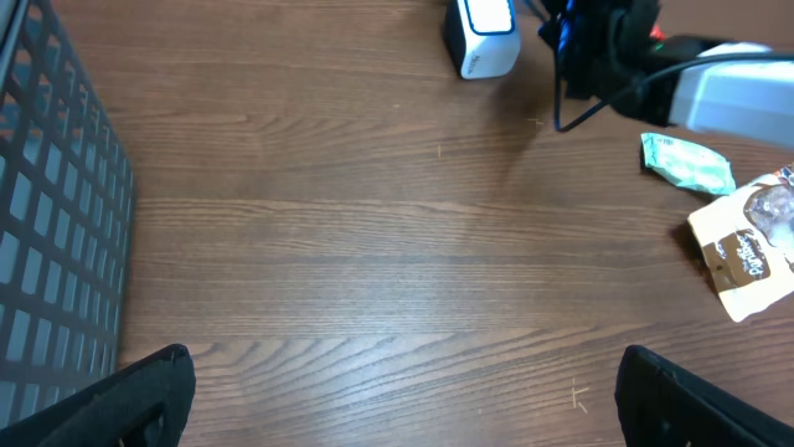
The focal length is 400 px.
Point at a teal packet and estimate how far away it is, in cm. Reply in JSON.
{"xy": [685, 162], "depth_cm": 58.5}
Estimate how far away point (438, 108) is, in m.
0.577
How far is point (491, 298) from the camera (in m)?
0.474
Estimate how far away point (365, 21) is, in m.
0.621
